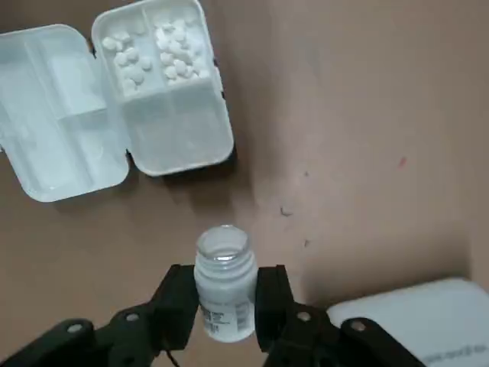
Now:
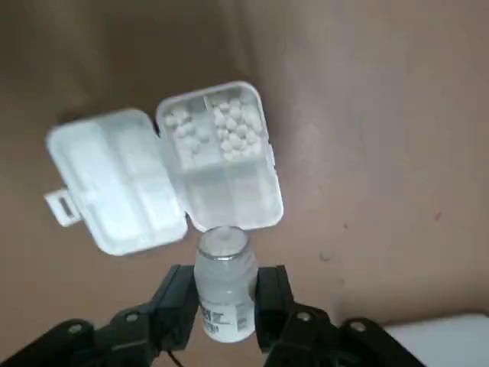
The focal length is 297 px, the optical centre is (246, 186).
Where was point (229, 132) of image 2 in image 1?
[174, 58]
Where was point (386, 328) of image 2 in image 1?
[358, 298]
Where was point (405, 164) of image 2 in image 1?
[362, 101]
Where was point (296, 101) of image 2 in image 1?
[245, 29]
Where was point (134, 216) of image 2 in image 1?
[69, 159]
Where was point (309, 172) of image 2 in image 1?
[262, 110]
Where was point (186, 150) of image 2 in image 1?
[127, 78]
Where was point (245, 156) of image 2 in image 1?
[191, 84]
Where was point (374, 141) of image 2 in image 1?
[329, 74]
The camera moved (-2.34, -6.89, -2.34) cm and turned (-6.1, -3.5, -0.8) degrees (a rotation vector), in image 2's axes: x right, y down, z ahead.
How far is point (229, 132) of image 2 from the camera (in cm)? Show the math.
Match in image 1: (174, 58)
Lens distortion: small
With the camera's turn undone = (174, 58) rotated by (6.1, 3.5, 0.8) degrees = (192, 20)
Parallax in y = 20 - 132 = -112 px
Pixels from centre = 20 - 186 = -166 px
Depth = (focal length · move down - pixels from centre · move ahead) / parallax = (297 · (-6.89) - (-166) · (-2.34)) / (-112) = (-2046.33 - 388.44) / (-112) = -2434.77 / (-112) = 21.7 cm
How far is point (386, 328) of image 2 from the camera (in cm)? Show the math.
Match in image 1: (358, 298)
Lens distortion: small
With the camera's turn undone = (358, 298) rotated by (6.1, 3.5, 0.8) degrees = (374, 267)
Parallax in y = 267 - 328 = -61 px
Pixels from centre = 267 - 186 = 81 px
Depth = (focal length · move down - pixels from centre · move ahead) / parallax = (297 · (-6.89) - 81 · (-2.34)) / (-61) = (-2046.33 - (-189.54)) / (-61) = -1856.79 / (-61) = 30.4 cm
